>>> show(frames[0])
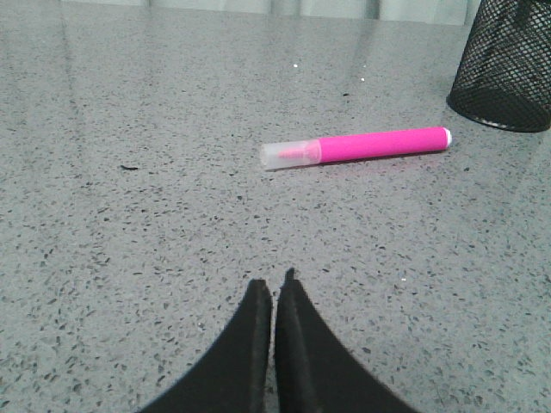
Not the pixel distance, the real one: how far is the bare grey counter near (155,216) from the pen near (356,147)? 12.7 centimetres
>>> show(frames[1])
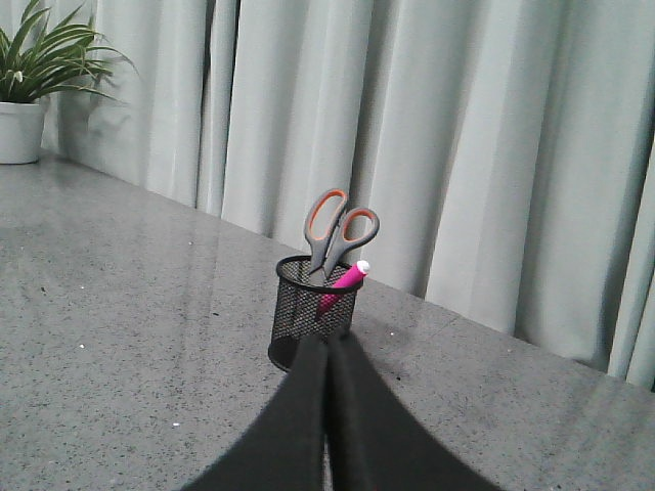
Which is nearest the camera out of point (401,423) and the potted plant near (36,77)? point (401,423)
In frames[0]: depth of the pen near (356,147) 26.1 centimetres
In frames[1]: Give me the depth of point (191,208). 98.5 centimetres
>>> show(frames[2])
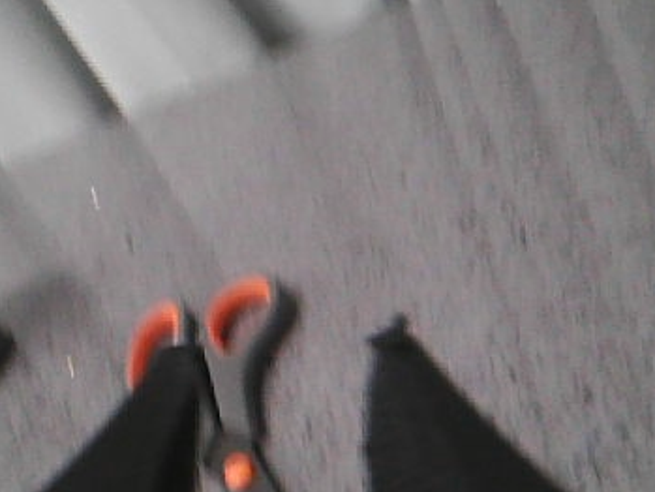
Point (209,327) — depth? 39.4 centimetres
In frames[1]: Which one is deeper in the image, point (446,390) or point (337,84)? point (337,84)
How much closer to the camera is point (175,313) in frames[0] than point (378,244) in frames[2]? 24.4 centimetres
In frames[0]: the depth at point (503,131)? 32.3 centimetres
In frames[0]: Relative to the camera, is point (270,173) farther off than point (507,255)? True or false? true
